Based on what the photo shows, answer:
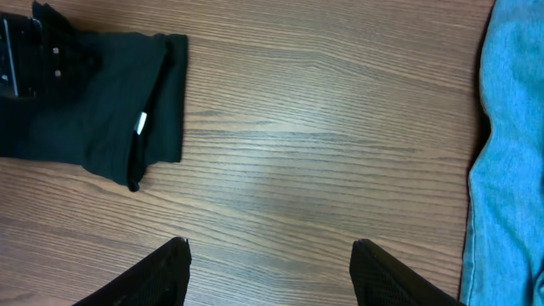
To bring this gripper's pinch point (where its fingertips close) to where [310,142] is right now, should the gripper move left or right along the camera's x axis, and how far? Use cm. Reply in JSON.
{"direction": "right", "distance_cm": 5.4}

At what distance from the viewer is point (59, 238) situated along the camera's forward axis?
0.365 meters

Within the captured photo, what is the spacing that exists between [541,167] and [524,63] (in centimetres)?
12.7

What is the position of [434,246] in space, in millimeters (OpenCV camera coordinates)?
(212, 122, 352)

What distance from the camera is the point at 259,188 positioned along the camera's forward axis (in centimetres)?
36.0

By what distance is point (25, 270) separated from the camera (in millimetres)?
364

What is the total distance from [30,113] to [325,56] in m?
0.396

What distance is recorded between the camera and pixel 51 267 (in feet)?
1.194

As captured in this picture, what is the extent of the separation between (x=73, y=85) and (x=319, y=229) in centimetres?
36.6

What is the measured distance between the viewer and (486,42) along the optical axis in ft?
1.117

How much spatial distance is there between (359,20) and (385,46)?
0.048 metres

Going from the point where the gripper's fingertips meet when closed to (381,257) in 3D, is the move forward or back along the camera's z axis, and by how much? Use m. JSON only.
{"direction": "back", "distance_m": 0.020}

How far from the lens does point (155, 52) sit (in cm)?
35.1

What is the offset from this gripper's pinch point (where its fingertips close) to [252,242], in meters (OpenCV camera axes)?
(-0.021, 0.083, 0.263)

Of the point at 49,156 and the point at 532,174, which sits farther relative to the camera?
the point at 49,156

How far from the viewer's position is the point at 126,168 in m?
0.348

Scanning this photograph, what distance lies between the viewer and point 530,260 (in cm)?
33.3

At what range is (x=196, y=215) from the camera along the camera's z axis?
36.1 cm

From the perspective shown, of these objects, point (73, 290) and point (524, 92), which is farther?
point (73, 290)

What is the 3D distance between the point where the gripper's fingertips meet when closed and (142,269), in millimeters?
41

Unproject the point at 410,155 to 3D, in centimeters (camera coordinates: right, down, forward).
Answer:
(18.2, 0.5, 35.6)

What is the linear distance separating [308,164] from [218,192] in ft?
0.404

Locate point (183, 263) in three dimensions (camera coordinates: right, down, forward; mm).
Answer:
(-29, 37, 91)

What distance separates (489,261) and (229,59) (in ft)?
1.351
